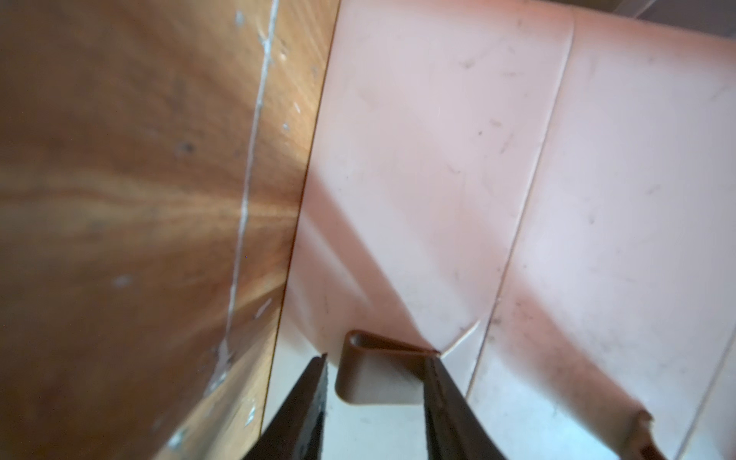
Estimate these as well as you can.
depth reading for the drawer handle at (378, 383): 87mm
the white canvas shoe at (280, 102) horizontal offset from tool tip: no white canvas shoe in view
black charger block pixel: not visible
